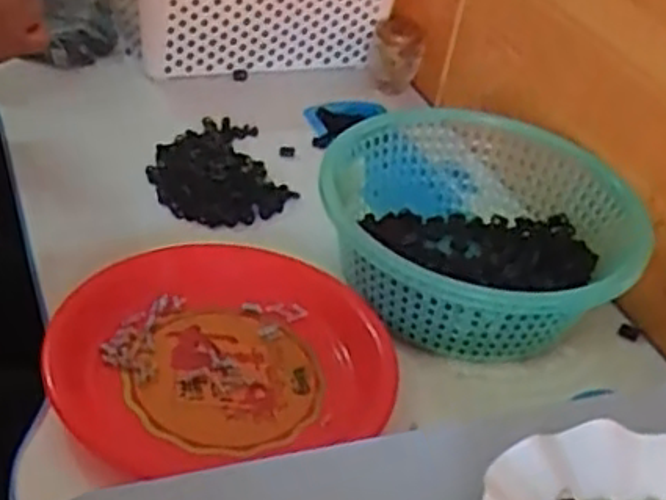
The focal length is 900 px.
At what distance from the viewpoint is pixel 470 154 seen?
75.6 cm

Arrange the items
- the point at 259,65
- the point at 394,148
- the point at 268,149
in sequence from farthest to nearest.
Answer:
the point at 259,65 > the point at 268,149 > the point at 394,148

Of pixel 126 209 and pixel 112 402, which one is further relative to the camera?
pixel 126 209

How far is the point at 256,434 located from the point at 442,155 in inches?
11.87

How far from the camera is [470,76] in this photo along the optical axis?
94.6 centimetres

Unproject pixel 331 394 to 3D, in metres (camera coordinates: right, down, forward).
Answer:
(-0.001, 0.097, 0.606)

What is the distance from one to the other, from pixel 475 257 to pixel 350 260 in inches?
5.47

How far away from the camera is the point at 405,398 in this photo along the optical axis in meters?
0.647

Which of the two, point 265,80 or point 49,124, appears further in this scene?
point 265,80

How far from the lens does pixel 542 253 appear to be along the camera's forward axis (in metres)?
0.716

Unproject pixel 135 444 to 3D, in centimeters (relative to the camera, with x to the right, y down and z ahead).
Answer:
(-12.3, 12.1, 55.2)

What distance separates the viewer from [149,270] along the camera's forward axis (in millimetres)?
653

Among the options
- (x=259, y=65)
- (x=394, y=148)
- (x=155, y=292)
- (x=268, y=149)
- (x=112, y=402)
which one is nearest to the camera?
(x=112, y=402)

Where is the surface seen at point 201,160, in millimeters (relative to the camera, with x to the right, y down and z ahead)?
(-114, -77, 784)

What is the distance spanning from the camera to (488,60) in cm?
93.6

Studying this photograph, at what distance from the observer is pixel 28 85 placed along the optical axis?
90.5cm

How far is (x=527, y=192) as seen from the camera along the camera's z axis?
0.758 metres

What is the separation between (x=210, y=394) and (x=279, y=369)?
0.170ft

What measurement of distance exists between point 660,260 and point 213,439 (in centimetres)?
35.2

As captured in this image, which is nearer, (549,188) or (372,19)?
(549,188)

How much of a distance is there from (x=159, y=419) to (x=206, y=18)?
1.417 ft

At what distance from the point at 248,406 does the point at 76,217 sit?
0.260 m

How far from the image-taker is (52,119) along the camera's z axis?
2.584ft
